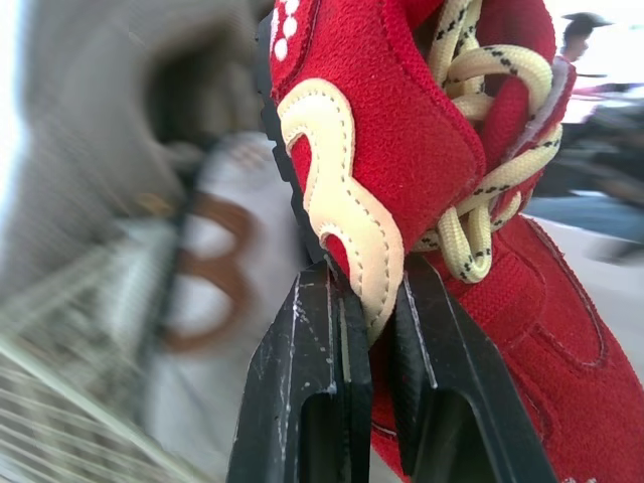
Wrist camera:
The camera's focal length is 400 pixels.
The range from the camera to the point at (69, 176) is 17 cm.
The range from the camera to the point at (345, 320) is 7 cm.
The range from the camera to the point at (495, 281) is 9 cm.
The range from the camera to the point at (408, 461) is 7 cm.
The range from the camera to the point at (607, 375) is 10 cm.
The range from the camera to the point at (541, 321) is 10 cm.
